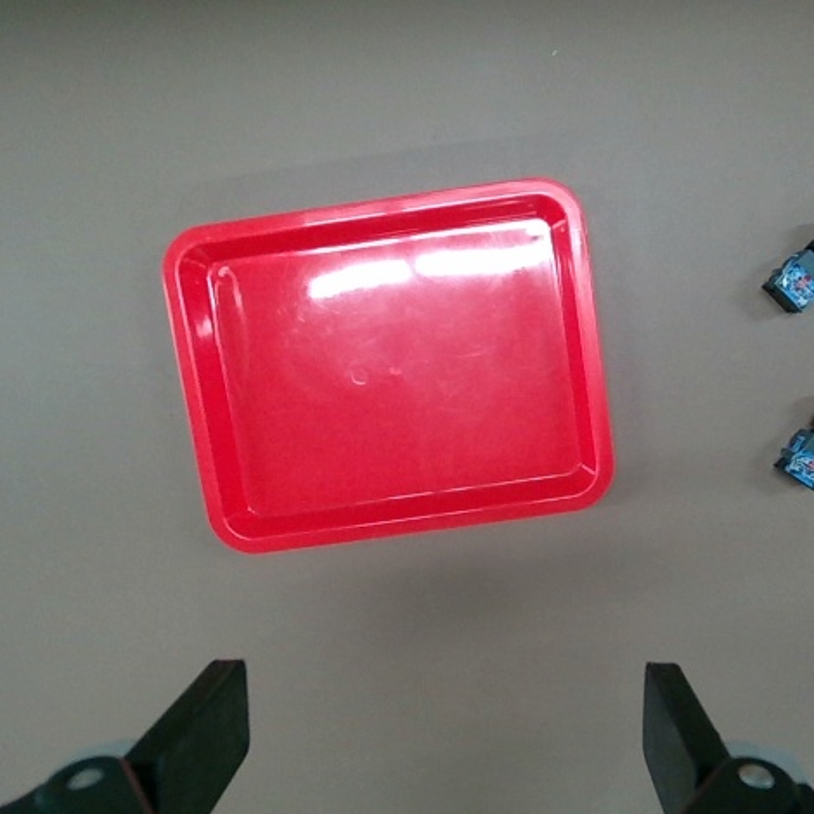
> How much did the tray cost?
Can't tell from the photo.
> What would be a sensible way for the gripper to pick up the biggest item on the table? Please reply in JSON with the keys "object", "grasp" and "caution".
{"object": "red tray", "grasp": "pinch the raised rim on one side and lift slowly", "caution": "keep it level, as the glossy surface may be slippery"}
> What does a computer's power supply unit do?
It converts electricity from the wall outlet into the lower DC voltages that the computer's parts need.
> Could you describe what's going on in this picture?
An empty, shiny red tray sits slightly tilted on a plain grey surface, with light reflecting off it. Two small blue and black objects are partly visible at the right edge. The dark fingers of a gripper show at the bottom corners.
> How big is the sideways gap from the hand to the red tray at <381, 203>, and which way? Give it in centimeters. A rough figure will do.
left 7 centimetres
